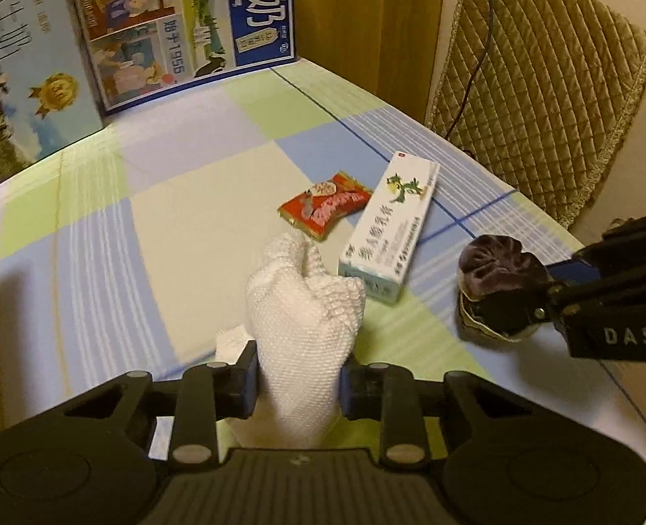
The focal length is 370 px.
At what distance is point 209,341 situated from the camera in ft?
0.67

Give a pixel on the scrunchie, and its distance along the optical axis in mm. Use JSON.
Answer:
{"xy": [499, 269], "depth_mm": 175}

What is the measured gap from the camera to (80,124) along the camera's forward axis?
33.9 cm

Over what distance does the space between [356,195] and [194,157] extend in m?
0.16

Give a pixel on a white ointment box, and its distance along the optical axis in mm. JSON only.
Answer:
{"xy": [389, 227], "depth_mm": 228}

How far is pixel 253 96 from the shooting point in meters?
0.40

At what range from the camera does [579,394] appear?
179mm

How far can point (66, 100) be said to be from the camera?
0.31 m

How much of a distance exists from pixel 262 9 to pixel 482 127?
0.52m

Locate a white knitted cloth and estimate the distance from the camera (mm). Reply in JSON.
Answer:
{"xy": [306, 323], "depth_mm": 127}

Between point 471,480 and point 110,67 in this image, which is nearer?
point 471,480

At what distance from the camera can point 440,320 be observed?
218 millimetres

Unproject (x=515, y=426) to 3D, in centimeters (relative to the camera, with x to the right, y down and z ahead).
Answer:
(4.1, 3.5, 6.4)

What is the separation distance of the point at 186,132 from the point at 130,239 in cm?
15.3

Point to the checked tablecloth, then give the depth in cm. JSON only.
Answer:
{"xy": [191, 205], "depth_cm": 27.7}

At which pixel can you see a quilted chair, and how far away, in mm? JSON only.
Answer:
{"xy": [543, 88], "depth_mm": 542}

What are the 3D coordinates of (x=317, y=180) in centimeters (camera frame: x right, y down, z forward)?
(-0.4, -6.8, 29.9)

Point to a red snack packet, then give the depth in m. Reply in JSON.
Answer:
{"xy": [323, 205], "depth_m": 0.253}

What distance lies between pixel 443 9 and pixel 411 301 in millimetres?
808

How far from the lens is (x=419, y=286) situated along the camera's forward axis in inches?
9.20

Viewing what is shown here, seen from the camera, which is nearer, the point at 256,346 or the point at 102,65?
the point at 256,346

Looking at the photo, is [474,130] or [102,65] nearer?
[102,65]

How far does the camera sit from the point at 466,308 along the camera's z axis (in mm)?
194
